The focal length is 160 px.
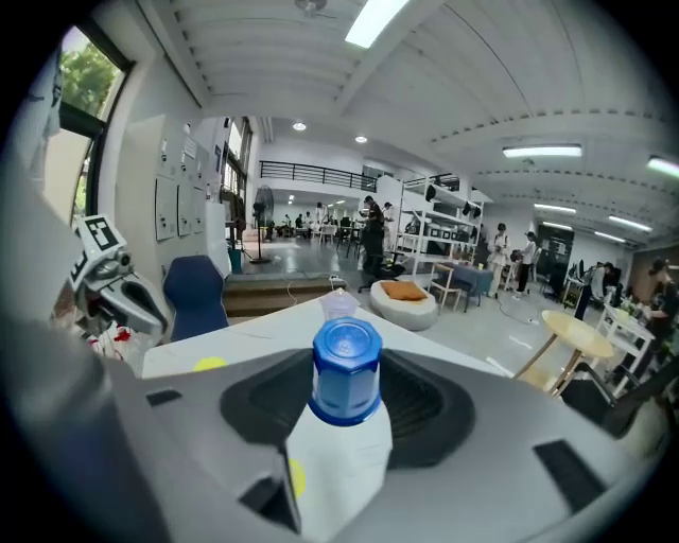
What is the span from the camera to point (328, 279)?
8.234 feet

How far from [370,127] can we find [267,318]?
3.049 meters

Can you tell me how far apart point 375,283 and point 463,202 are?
253.1 centimetres

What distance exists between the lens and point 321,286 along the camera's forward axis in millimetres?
2259

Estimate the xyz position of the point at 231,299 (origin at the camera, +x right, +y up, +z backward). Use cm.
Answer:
(-142.9, -36.5, -176.8)

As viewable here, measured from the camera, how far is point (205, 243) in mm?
1420

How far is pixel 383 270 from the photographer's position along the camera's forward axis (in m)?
2.422

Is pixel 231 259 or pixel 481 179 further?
pixel 481 179

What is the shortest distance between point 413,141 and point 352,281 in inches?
113.78

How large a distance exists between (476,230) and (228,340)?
13.896 ft

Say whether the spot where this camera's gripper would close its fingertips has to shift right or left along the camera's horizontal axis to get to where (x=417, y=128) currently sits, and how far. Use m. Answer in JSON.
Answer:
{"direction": "right", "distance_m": 1.260}

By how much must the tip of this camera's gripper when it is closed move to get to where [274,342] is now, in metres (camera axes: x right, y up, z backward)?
(-0.188, -0.144, -0.294)

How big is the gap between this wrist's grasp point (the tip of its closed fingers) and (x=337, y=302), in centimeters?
19.7

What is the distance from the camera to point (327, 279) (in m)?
2.507

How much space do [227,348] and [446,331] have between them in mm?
2091

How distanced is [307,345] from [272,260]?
3088 mm

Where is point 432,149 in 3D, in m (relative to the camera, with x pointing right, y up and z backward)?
(1.789, 2.497, -2.574)

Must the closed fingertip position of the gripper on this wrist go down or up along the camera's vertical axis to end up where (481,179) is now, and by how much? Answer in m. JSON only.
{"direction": "up", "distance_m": 2.524}

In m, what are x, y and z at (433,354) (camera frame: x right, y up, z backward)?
(0.251, -0.238, -0.391)

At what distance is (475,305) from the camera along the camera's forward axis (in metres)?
2.322

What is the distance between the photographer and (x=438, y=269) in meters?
2.176

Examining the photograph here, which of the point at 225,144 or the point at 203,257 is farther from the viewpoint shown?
the point at 225,144

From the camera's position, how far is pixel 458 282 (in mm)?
2155

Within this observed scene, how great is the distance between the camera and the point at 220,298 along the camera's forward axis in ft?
3.449

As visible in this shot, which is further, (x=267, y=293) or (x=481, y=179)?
(x=481, y=179)

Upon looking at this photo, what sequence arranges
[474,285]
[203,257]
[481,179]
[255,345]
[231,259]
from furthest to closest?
[481,179], [231,259], [474,285], [203,257], [255,345]

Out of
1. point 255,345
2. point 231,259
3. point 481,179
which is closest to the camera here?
point 255,345
